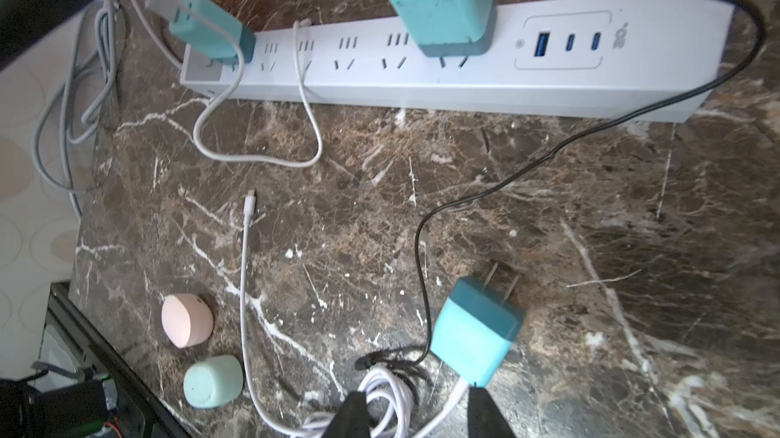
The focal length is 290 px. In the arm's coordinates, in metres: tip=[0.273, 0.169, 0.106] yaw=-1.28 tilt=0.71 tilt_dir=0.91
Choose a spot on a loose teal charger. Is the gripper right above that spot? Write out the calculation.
Loose teal charger: at (476, 330)
Going straight down, the gripper lands at: (475, 352)
Error right in the image ~ 0.000 m
Error up in the image ~ 0.011 m
Image right, in the arm's axes = (cos(yaw), sin(yaw)) = (cos(-1.28), sin(-1.28)) = (0.287, -0.958)
Image up, in the arm's axes = (-sin(yaw), cos(yaw)) = (0.958, 0.287)
Move = error right * image right + error up * image up = 0.000 * (0.287, -0.958) + 0.011 * (0.958, 0.287) = (0.011, 0.003) m
Goal = tip + move = (0.273, 0.169) + (0.011, 0.003) = (0.284, 0.172) m
Distance to move = sqrt(0.011**2 + 0.003**2) = 0.011 m
Lined up (within 0.02 m)? 0.011 < 0.02, so yes
